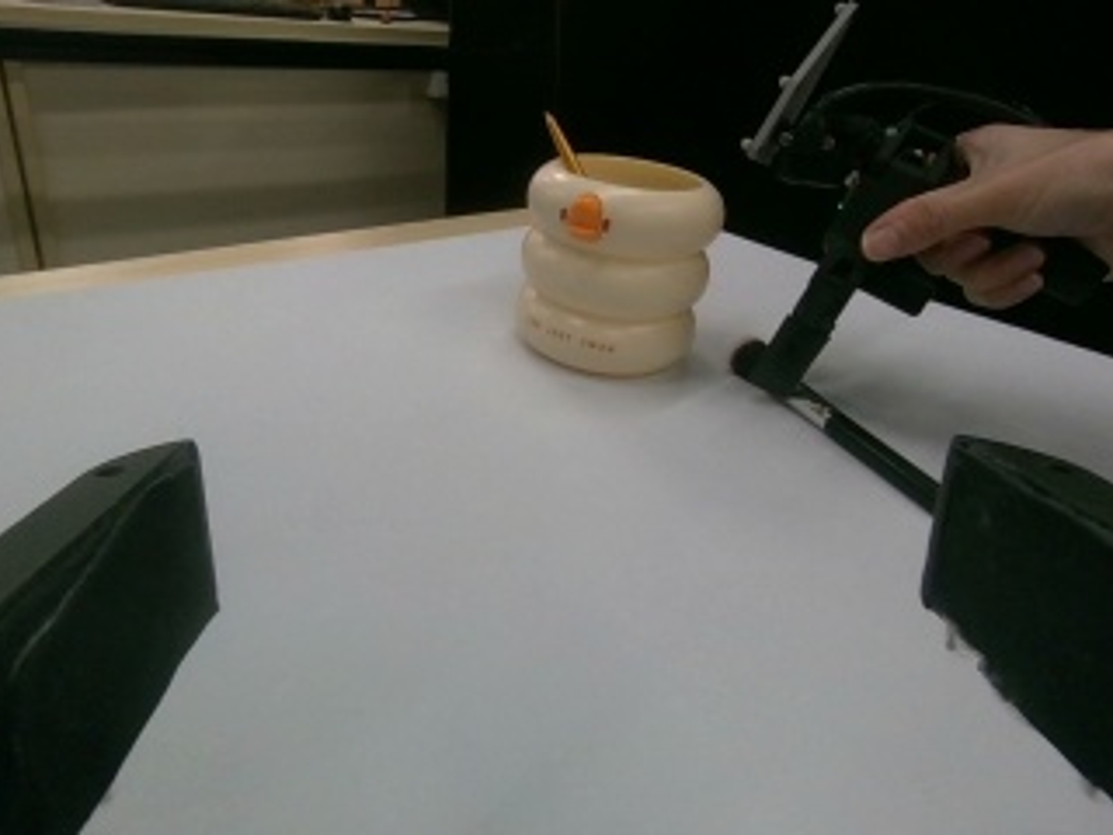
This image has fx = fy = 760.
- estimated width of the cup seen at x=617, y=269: 9.6 centimeters
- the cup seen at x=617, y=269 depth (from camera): 37.1 centimeters
